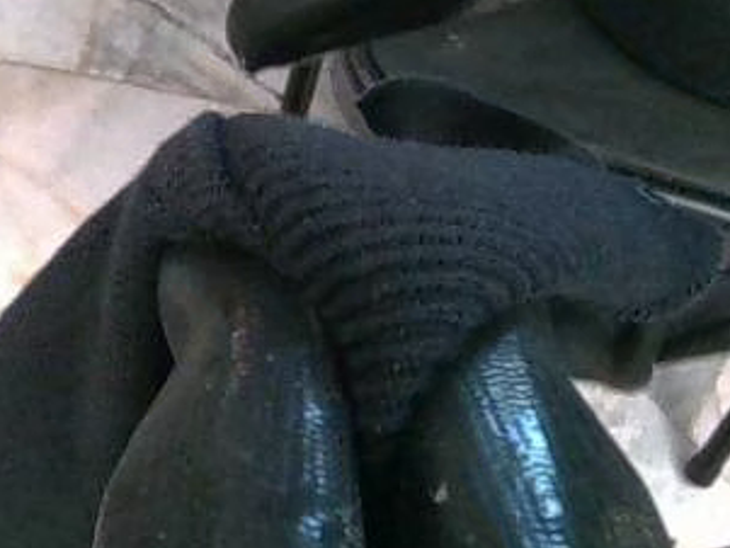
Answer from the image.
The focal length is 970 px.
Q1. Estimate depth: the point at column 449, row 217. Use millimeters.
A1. I'd say 73 mm.

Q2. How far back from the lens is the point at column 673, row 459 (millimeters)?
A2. The depth is 805 mm.

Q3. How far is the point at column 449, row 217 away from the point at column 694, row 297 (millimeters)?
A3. They're about 65 mm apart.

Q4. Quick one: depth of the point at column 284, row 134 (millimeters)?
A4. Estimated at 84 mm.

